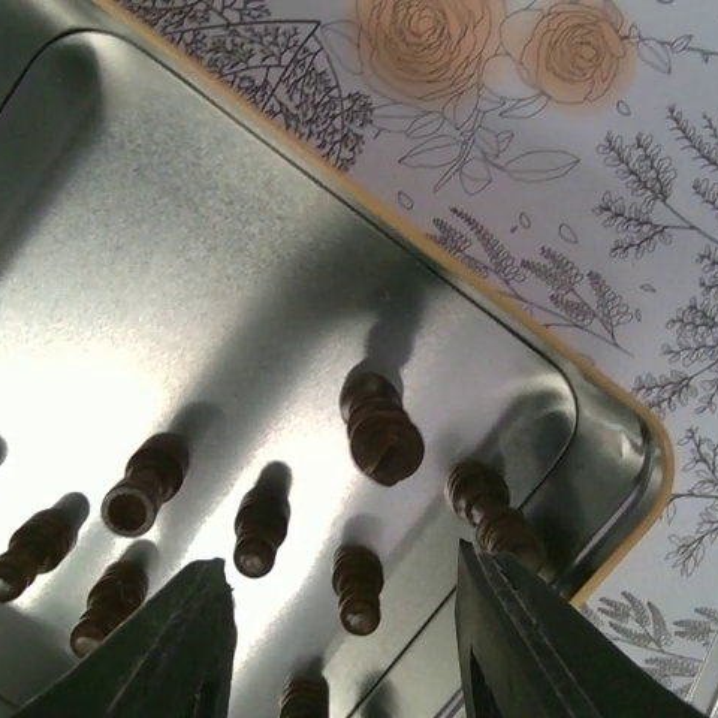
What vertical jog, in the gripper's frame, puts the fingertips in line with the metal tray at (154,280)?
Answer:
0.7 inches up
What is the forward (approach-axis) distance from the jaw tips to the metal tray?
Answer:
around 3.8 inches
Which way is the flowered table cover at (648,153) from the gripper, left or right?
Answer:
right
